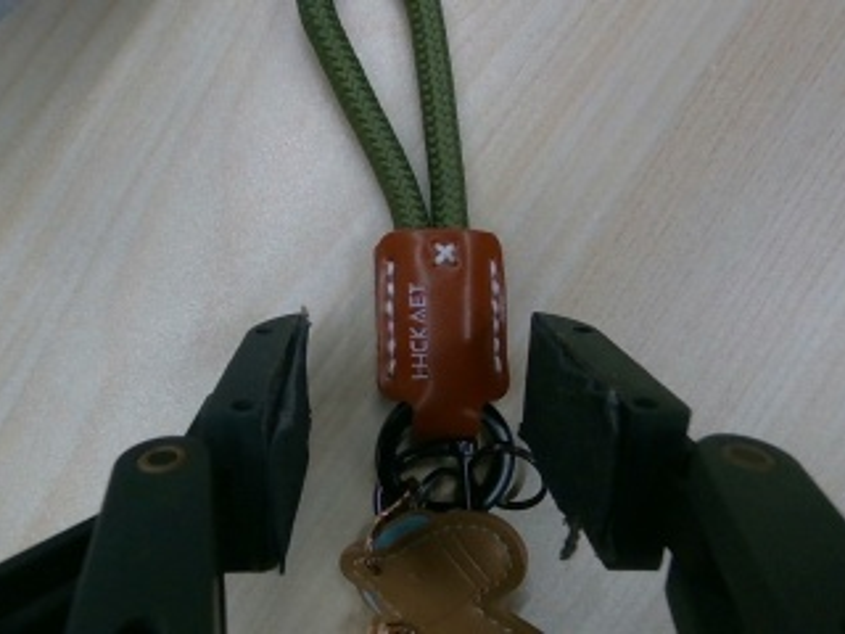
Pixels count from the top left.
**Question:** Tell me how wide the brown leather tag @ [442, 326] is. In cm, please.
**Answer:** About 2.4 centimetres

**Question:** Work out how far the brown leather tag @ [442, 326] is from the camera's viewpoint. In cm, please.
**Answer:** About 10.5 centimetres

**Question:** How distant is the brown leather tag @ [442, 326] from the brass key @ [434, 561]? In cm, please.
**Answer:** About 4.3 centimetres

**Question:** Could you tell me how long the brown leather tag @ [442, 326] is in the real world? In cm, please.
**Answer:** About 3.9 centimetres

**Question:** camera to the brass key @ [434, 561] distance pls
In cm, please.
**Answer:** About 10.4 centimetres

